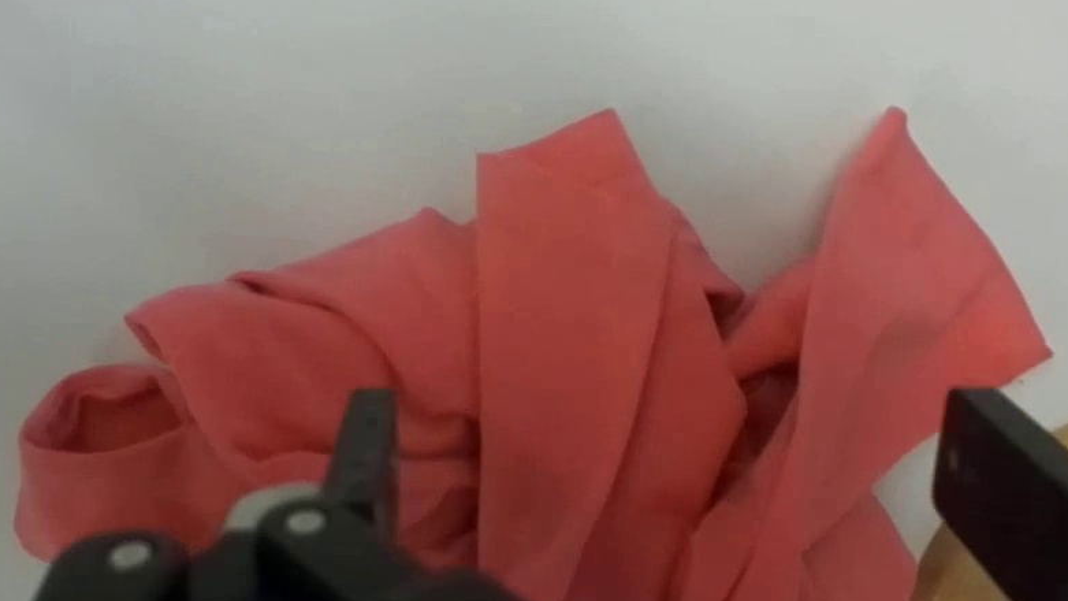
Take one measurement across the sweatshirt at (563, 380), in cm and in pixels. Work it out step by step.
True size ≈ 29.2 cm
Endpoints: (60, 383), (1016, 378)
Apparent size = √((1016 − 60)² + (383 − 378)²) = 956 px
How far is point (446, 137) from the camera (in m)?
0.288
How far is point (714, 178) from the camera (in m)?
0.295
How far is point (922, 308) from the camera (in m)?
0.279
